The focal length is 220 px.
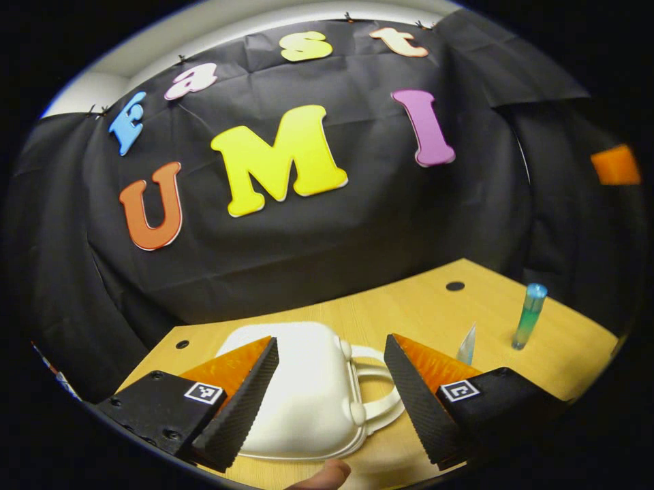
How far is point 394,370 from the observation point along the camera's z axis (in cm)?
11.1

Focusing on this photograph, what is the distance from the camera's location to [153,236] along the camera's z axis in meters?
0.520

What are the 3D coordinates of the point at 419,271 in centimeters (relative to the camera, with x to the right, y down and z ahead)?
(26.6, 8.5, 57.5)

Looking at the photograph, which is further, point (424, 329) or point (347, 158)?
point (347, 158)

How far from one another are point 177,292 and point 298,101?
746mm

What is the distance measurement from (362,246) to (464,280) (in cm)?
29.1

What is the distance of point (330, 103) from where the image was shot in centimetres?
48.2

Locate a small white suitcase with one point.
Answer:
(308, 388)

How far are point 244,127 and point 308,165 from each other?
9.32 inches

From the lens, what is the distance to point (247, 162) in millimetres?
503

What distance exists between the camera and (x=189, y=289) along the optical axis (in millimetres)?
552

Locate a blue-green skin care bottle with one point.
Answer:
[529, 314]

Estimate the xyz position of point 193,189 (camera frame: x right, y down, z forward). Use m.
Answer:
(-0.377, -0.178, 0.509)

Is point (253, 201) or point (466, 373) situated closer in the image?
point (466, 373)

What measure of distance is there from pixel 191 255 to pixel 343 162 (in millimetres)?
509

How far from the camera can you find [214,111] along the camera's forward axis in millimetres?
472

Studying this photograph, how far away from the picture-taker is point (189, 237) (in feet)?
1.732

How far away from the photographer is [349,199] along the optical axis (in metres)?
0.526

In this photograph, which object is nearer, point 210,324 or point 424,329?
point 424,329

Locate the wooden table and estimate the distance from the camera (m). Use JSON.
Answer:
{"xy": [417, 313], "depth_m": 0.408}
